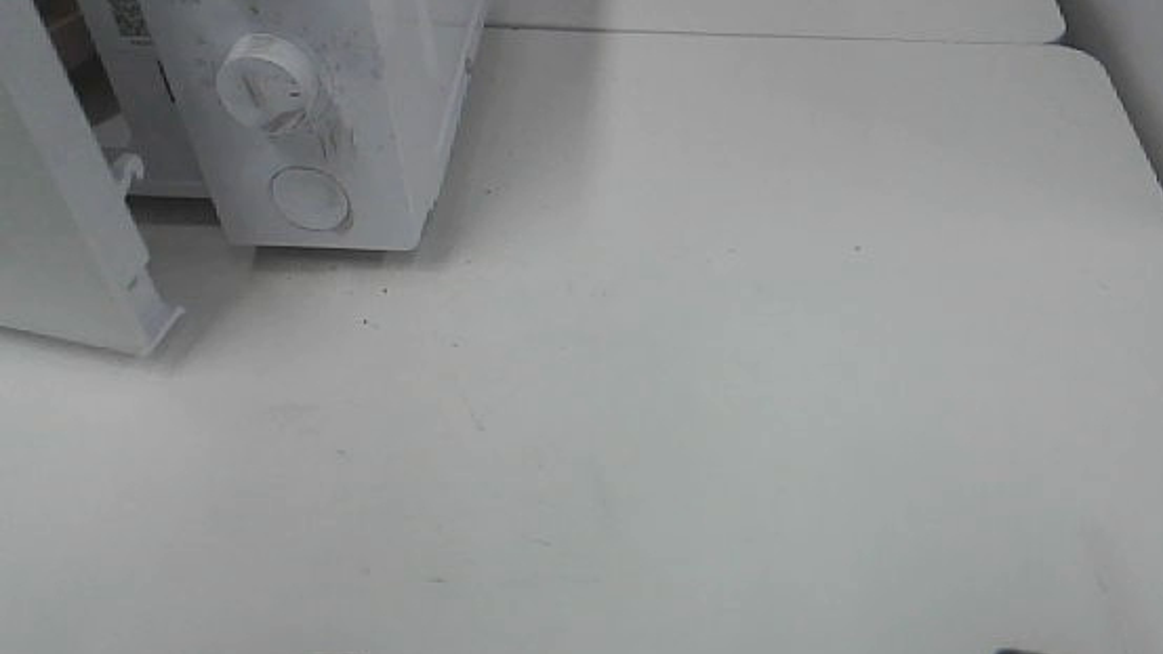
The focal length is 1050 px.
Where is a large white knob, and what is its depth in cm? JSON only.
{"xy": [268, 83], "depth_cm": 42.8}
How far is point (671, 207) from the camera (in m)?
0.571
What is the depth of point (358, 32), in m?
0.429
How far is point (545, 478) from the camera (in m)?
0.445
